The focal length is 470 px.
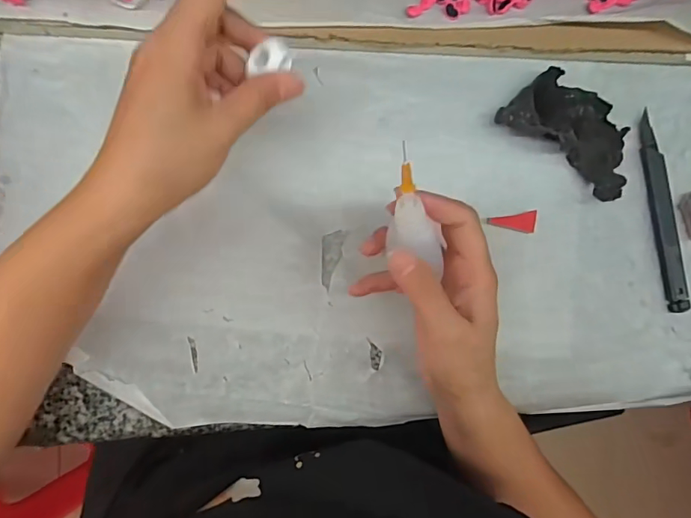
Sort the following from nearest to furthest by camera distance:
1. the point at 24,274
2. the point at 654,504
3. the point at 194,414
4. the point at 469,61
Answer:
the point at 24,274, the point at 194,414, the point at 469,61, the point at 654,504

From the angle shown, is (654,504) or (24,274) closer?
(24,274)

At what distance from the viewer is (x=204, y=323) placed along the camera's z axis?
305 mm

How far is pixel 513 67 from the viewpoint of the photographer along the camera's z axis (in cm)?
34.1

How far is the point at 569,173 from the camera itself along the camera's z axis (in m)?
0.341

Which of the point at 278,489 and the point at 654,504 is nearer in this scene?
the point at 278,489

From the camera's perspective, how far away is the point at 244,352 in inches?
12.11

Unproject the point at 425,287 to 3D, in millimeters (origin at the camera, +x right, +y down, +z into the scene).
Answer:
(43, 15, 248)

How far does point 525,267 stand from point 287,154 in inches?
7.34

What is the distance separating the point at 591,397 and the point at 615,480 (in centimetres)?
140.4

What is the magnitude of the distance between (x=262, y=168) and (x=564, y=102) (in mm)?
216

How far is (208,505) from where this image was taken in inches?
10.77

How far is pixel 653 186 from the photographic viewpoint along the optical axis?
34.6cm

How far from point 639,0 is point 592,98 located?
0.080 meters

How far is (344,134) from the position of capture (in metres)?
0.326

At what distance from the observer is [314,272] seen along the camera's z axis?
1.025 feet

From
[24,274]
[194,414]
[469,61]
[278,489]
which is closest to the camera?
[24,274]

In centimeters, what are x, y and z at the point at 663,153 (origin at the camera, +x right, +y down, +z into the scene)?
(24.1, -8.0, 35.1)

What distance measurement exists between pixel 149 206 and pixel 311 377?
0.519 feet

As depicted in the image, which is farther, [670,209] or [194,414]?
[670,209]

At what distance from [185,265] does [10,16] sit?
0.613 feet

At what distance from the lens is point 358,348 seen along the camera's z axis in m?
0.316

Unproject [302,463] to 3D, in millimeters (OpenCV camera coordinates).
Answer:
(-27, 127, 290)
